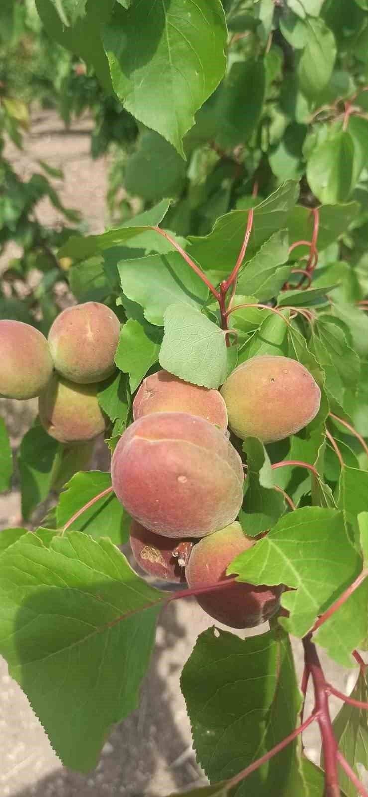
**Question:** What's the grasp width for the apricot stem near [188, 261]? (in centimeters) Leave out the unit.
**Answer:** 0.2

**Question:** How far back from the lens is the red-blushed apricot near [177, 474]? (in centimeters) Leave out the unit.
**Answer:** 28.3

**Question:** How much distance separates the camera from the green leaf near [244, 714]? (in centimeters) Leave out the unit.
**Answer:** 32.7

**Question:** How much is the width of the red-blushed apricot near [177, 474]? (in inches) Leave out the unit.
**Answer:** 1.9

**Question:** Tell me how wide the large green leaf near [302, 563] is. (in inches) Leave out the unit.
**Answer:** 1.7

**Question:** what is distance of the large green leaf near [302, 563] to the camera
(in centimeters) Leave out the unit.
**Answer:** 29.3

